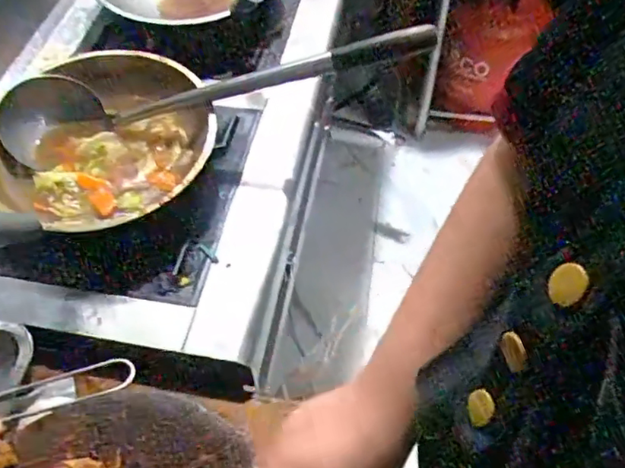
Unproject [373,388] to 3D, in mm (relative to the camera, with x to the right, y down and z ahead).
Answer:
(42, 106, 392)

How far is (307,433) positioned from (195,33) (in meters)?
0.702

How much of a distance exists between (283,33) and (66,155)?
1.192 feet

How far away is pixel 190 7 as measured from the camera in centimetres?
95.6

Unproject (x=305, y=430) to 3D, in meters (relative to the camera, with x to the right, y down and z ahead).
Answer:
(-0.005, 0.138, 0.402)

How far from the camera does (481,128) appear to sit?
1811 millimetres

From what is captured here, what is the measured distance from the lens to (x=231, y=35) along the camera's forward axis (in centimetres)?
92.4

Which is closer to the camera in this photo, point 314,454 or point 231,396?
point 314,454

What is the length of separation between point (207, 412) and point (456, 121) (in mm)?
1474

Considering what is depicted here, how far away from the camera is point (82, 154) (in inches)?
26.93

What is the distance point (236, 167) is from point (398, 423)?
403mm

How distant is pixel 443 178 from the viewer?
5.918ft

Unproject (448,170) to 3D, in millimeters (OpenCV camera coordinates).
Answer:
(431, -200, 1806)

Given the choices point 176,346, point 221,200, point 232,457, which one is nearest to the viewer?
point 232,457

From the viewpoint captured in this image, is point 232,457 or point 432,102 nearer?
point 232,457

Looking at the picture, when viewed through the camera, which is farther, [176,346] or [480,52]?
[480,52]

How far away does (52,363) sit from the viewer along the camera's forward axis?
580 mm

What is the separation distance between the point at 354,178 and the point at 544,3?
26.97 inches

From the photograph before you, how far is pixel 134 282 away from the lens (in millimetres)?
590

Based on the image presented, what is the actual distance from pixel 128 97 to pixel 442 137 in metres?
1.273

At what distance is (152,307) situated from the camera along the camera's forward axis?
0.587 meters

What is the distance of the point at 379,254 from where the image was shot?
5.153ft

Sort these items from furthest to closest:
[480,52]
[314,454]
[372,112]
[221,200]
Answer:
1. [480,52]
2. [372,112]
3. [221,200]
4. [314,454]
